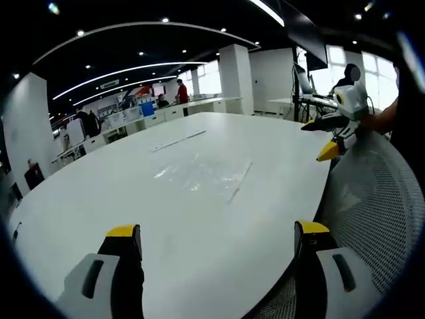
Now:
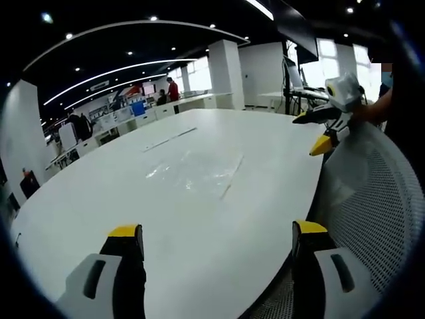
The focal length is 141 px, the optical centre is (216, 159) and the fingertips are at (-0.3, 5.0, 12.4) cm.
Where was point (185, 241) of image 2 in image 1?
[189, 242]
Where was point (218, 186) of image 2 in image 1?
[226, 190]
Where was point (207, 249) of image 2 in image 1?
[212, 251]
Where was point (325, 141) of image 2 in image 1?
[332, 147]
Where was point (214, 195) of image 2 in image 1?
[221, 198]
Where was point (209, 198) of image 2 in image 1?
[216, 201]
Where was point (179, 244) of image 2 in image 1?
[183, 245]
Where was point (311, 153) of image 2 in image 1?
[318, 159]
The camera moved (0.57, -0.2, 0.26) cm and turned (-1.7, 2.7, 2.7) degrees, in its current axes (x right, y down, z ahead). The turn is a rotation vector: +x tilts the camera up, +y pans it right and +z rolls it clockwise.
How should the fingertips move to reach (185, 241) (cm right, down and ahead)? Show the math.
In image 1: (189, 242)
Lens distortion: too large to triangulate
Depth by eye ≈ 19.3 cm
Right of the camera ≈ -4.9 cm
Down from the camera ≈ 13.0 cm
Offset = (right, down, depth) − fingertips = (-4.9, 13.0, 19.3) − (-0.3, 5.0, 12.4) = (-4.6, 8.0, 6.9) cm
If I closed now, would that point be between the fingertips? no
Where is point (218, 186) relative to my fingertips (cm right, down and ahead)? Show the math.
In image 1: (226, 190)
Lens distortion: small
With the camera's turn undone = (226, 190) rotated by (1.7, -2.7, -2.7) degrees = (221, 185)
Disparity in x = 221 − 218 = 3 px, too small to triangulate
Depth by eye ≈ 30.3 cm
Right of the camera = (x − centre x) × depth / focal length = (218 − 216) × 30.3 / 141 = 0.4 cm
Down from the camera = (y − centre y) × depth / focal length = (186 − 159) × 30.3 / 141 = 5.8 cm
Offset = (right, down, depth) − fingertips = (0.4, 5.8, 30.3) − (-0.3, 5.0, 12.4) = (0.7, 0.8, 17.9) cm
If I closed now, would that point be between the fingertips? no
